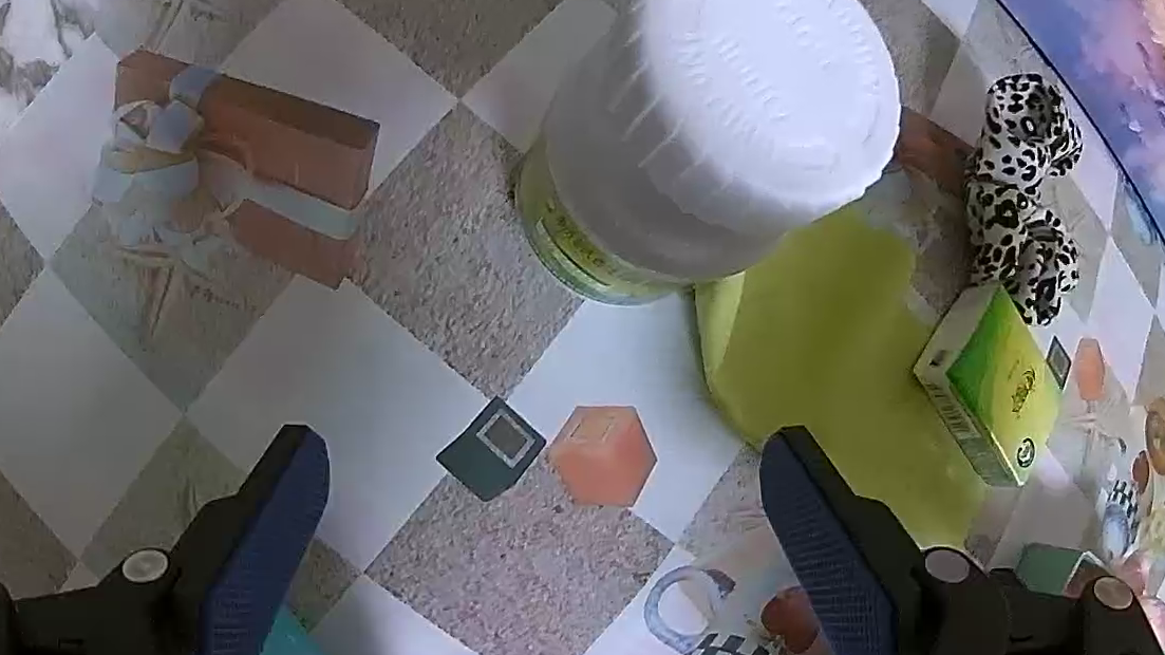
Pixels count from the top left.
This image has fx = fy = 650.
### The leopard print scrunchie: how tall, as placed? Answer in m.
0.045

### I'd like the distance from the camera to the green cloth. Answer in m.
0.196

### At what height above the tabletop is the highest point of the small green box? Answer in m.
0.025

